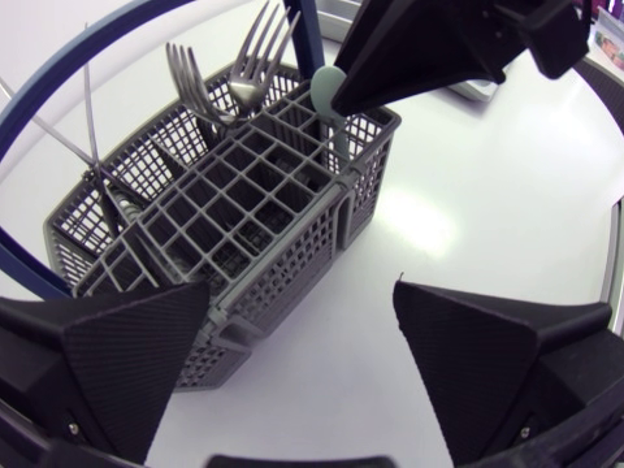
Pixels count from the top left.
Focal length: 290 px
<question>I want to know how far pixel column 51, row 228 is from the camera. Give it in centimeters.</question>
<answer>15.0</answer>
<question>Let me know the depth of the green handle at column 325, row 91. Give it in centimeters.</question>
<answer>14.5</answer>
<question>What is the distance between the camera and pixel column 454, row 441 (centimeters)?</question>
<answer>6.1</answer>
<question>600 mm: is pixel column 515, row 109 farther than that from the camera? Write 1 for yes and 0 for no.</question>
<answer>0</answer>
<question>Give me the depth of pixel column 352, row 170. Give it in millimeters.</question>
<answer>149</answer>
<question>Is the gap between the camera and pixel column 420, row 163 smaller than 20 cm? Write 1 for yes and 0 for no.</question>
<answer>0</answer>
